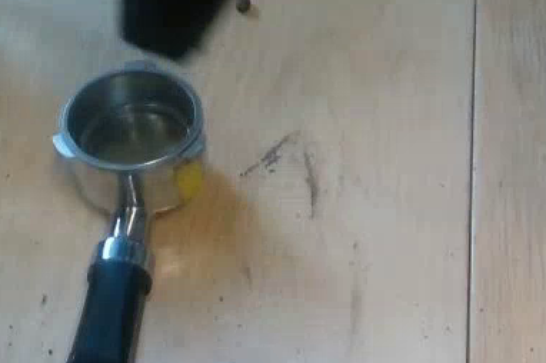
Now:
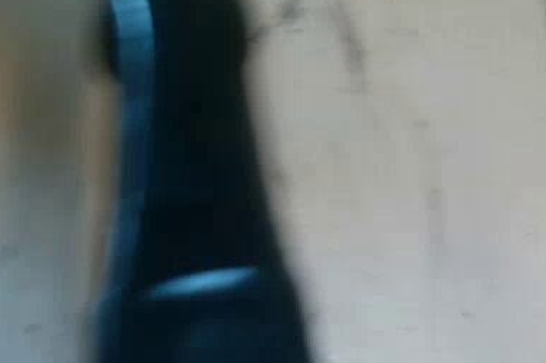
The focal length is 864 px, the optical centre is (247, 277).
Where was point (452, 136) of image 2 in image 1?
[378, 257]
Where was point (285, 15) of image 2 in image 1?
[264, 159]
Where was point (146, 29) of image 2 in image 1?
moved
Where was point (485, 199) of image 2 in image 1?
[394, 305]
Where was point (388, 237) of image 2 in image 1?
[317, 324]
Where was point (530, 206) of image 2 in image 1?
[428, 315]
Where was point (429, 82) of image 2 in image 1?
[368, 217]
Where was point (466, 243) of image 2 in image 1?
[374, 335]
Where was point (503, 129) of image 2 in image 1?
[418, 257]
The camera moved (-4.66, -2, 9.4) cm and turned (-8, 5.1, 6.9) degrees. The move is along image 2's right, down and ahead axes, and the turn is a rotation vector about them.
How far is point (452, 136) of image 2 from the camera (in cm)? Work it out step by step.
Match in image 1: (378, 257)
Lens distortion: small
Corrected for the turn = (378, 257) rotated by (8, -5.1, -6.9) degrees = (291, 125)
Parallax in x = 291 − 452 = -161 px
Pixels from centre = 291 − 247 = 44 px
Depth = (focal length × move right − pixels from centre × move ahead) ÷ parallax = (864 × (-4.66) − 44 × 9.4) ÷ (-161) = (-4026.24 − 413.6) ÷ (-161) = -4439.84 ÷ (-161) = 27.6 cm
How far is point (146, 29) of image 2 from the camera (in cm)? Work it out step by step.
Match in image 1: it moved, so can't triangulate
Estimated depth ≈ 12.9 cm
